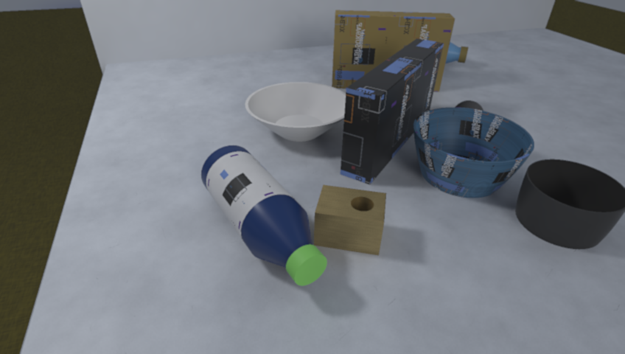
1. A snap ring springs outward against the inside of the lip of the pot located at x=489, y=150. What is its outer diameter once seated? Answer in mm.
121 mm
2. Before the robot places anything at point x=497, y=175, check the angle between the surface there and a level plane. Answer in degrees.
74 degrees
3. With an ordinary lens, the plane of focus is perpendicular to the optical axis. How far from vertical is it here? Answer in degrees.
35 degrees
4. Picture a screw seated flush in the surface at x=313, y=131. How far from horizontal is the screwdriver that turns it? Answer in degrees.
44 degrees
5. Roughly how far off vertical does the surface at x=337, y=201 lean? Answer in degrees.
90 degrees
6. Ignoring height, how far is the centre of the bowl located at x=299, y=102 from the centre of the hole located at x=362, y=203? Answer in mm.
218 mm
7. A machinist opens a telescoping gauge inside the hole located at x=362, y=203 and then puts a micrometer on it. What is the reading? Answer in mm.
21 mm
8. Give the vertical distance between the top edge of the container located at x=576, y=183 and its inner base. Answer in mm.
45 mm
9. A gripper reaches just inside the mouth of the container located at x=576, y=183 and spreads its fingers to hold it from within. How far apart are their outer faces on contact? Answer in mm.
84 mm
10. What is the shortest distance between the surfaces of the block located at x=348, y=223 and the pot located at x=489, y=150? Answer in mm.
78 mm
